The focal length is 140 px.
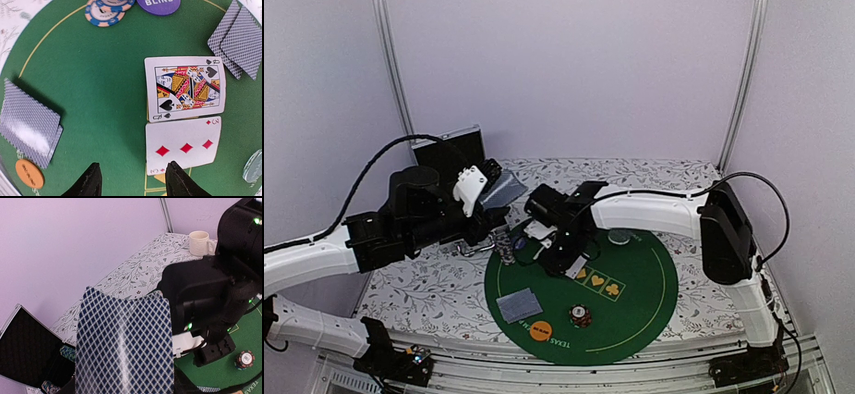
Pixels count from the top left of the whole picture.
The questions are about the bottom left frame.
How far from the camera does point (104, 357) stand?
2.86 inches

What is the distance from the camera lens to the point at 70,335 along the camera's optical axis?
0.488 m

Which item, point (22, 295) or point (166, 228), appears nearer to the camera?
point (22, 295)

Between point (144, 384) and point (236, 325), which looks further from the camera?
point (236, 325)

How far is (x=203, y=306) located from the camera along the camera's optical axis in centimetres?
10.7

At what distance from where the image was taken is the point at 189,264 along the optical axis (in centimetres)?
11.4

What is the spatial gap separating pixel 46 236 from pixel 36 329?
1.129 ft

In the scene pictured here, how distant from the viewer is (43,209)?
1.266 ft

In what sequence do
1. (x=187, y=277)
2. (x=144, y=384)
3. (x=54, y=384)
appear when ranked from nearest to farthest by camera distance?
(x=144, y=384), (x=187, y=277), (x=54, y=384)

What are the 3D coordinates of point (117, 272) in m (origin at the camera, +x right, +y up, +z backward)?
(-0.061, 0.108, -0.670)

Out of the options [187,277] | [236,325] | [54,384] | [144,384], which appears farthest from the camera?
[54,384]

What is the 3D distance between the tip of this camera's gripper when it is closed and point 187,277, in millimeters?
79

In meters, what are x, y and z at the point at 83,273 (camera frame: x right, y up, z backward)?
(-0.207, 0.090, -0.598)

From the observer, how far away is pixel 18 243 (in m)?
0.373

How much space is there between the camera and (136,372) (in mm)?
69

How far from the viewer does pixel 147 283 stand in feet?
1.769

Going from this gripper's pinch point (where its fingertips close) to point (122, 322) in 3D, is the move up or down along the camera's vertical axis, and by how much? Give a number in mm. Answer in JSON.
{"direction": "up", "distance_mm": 34}

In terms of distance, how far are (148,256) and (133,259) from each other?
0.265ft

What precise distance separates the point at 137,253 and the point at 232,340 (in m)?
0.643

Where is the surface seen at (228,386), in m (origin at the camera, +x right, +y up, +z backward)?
(0.220, -0.206, -0.209)

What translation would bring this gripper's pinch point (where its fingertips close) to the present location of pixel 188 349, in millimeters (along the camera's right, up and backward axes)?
(84, -28, -86)

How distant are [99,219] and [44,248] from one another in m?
0.269

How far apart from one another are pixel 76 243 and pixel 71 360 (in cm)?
44.4

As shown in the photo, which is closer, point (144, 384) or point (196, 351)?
point (144, 384)

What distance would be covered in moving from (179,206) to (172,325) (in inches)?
32.20

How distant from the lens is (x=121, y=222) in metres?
0.620

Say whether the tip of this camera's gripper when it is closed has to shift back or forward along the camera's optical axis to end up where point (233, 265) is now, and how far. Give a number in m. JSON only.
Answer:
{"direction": "forward", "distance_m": 0.020}
